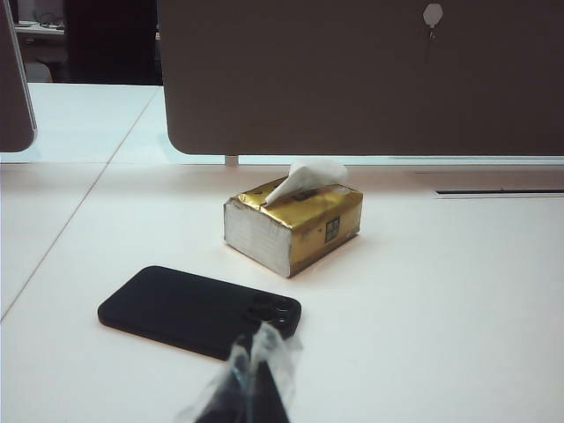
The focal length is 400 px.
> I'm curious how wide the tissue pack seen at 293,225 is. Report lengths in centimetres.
9.3
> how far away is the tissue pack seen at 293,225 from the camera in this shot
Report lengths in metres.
0.389
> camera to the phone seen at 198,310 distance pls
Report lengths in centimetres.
34.2
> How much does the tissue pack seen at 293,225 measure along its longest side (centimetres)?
15.8
